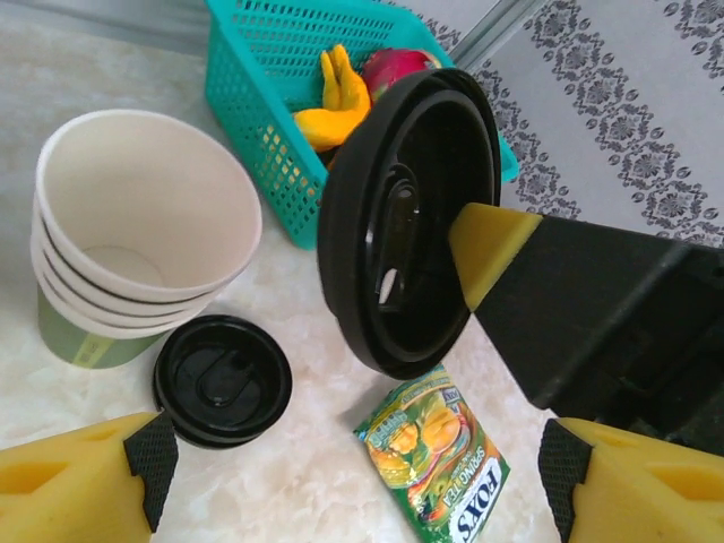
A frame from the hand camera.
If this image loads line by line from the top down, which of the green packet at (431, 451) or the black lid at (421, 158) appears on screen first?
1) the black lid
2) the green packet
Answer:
1
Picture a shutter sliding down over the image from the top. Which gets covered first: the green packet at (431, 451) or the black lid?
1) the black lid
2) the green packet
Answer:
1
